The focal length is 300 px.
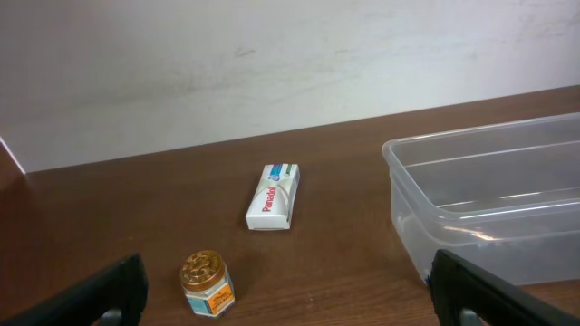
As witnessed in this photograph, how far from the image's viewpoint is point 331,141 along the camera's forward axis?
553 mm

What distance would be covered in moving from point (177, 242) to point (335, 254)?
198 mm

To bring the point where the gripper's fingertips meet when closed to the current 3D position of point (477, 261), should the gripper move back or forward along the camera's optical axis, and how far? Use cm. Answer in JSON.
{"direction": "forward", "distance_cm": 13.7}

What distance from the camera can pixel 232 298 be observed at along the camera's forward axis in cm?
27.5

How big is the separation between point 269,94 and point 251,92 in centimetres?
3.6

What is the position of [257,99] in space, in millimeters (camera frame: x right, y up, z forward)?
(-66, 129, 588)

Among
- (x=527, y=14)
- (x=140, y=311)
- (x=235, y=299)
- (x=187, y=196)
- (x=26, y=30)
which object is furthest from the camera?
(x=527, y=14)

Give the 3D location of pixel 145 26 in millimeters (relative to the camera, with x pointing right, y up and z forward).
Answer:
(-256, 241, 513)

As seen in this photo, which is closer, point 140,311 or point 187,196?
point 140,311

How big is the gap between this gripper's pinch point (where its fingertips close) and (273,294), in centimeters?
21.2

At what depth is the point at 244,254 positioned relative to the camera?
33.5 centimetres

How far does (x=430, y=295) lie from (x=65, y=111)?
682 mm

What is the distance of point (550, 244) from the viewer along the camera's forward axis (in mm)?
230

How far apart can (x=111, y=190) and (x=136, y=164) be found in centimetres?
9.0

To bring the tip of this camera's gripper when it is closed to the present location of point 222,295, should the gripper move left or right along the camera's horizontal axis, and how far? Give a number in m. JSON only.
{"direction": "left", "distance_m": 0.060}

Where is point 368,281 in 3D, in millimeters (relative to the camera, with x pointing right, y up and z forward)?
(75, -114, 284)

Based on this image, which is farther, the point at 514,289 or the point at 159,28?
the point at 159,28

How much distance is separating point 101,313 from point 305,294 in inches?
9.15

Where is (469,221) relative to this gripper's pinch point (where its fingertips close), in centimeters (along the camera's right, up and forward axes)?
(12.7, -0.7, 11.1)

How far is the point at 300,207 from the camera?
0.395 metres

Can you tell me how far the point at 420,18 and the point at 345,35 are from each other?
0.141m

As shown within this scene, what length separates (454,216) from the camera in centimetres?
20.8

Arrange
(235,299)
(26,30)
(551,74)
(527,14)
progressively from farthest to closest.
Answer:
(551,74)
(527,14)
(26,30)
(235,299)

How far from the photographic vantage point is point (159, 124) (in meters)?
0.597

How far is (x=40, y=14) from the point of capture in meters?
0.494

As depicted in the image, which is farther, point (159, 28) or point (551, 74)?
point (551, 74)

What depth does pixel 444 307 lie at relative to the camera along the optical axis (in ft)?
0.286
